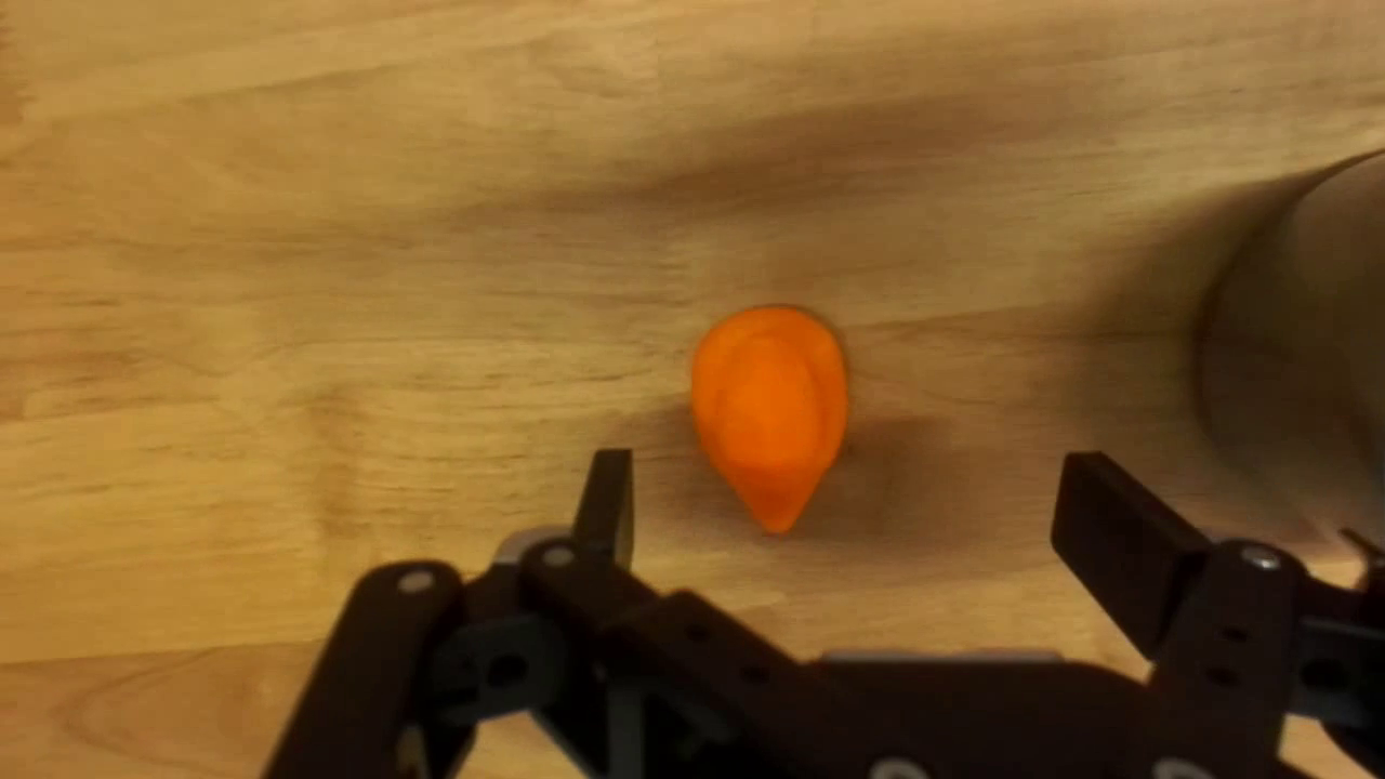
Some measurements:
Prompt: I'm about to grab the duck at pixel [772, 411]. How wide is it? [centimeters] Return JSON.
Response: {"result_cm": 3.7}

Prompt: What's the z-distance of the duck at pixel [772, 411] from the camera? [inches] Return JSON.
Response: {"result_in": 7.0}

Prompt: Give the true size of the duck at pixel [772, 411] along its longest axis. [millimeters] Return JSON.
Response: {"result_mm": 55}

